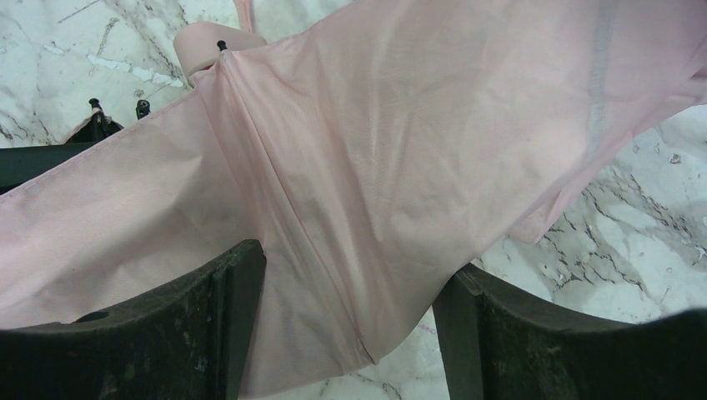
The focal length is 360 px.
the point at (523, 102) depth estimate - 9.4 cm
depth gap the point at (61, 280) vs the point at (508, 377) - 4.5 cm
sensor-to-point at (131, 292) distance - 12.2 cm
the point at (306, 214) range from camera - 11.7 cm
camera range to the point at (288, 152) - 11.6 cm
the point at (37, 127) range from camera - 20.7 cm
